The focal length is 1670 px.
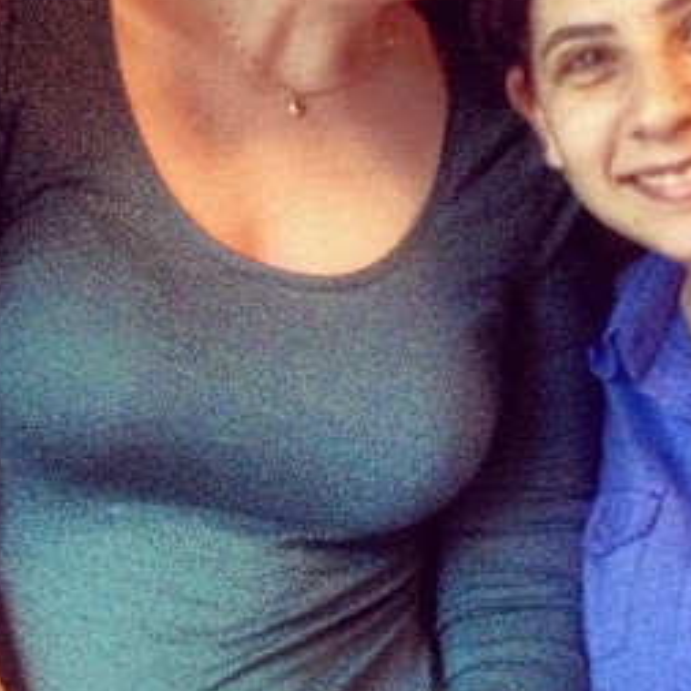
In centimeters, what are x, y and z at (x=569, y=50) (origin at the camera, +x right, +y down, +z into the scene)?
(15, -20, 112)

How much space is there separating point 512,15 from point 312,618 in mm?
438

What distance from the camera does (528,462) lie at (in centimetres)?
127

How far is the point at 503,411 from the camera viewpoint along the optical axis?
126cm

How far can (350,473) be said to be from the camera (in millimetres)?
1128

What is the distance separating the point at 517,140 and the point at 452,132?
0.17ft

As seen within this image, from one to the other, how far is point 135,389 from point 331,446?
139 millimetres

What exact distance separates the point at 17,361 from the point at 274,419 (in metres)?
0.17

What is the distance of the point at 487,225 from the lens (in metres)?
1.21

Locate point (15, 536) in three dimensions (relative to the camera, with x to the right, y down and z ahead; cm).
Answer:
(-23, 13, 114)

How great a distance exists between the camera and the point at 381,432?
1.13m

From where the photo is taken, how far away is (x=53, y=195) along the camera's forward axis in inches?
43.4

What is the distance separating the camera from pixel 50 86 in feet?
3.61

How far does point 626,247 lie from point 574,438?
0.19 m

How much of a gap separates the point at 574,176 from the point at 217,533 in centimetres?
34

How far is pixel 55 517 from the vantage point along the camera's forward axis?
3.72ft

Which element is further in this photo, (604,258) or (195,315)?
(604,258)

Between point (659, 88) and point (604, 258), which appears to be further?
point (604, 258)

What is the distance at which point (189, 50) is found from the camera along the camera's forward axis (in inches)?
46.1

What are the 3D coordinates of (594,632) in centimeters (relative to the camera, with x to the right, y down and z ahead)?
(18, 21, 123)
